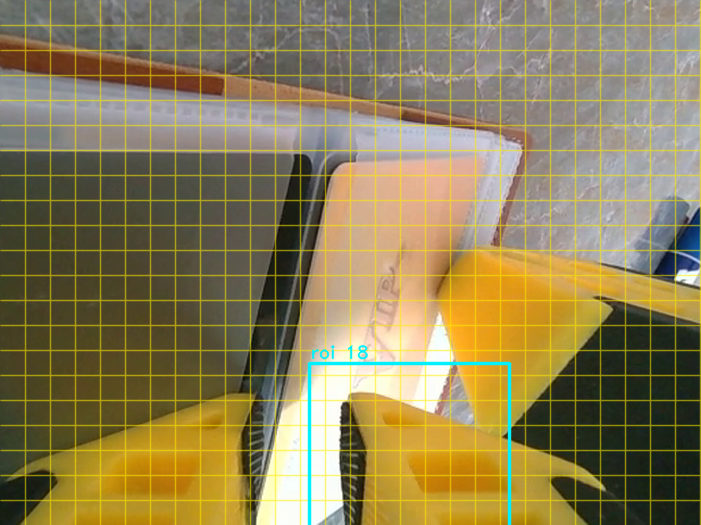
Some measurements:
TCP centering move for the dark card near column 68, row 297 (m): 0.03 to the left; 0.04 up
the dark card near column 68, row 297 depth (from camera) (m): 0.06
